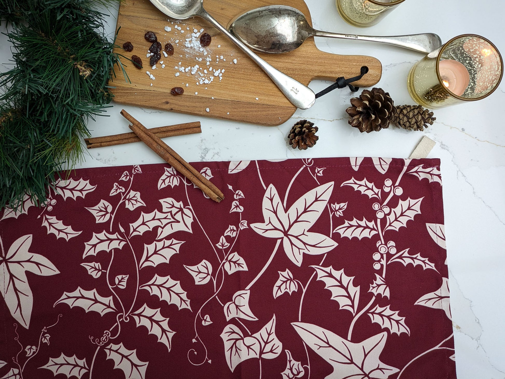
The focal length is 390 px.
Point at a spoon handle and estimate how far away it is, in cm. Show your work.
Position in the image: (394, 40)
Endpoints: (313, 34), (441, 44)
Apparent size = √((441 - 313)² + (44 - 34)²) = 128 px
Physical size ≈ 13.2 cm
Distance = focal length × physical size / apparent size = 390 × 13.2 / 128 = 40.2 cm
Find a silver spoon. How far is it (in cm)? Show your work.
Position in the image: (297, 29)
Endpoints: (231, 25), (441, 43)
Apparent size = √((441 - 231)² + (43 - 25)²) = 211 px
Physical size ≈ 21.1 cm
Distance = focal length × physical size / apparent size = 390 × 21.1 / 211 = 39.0 cm
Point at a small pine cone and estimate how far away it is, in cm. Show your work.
Position in the image: (372, 110)
Endpoints: (349, 122), (392, 100)
Apparent size = √((392 - 349)² + (122 - 100)²) = 48 px
Physical size ≈ 4.7 cm
Distance = focal length × physical size / apparent size = 390 × 4.7 / 48 = 38.2 cm
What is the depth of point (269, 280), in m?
0.39
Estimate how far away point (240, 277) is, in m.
0.39
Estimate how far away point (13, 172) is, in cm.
37.0
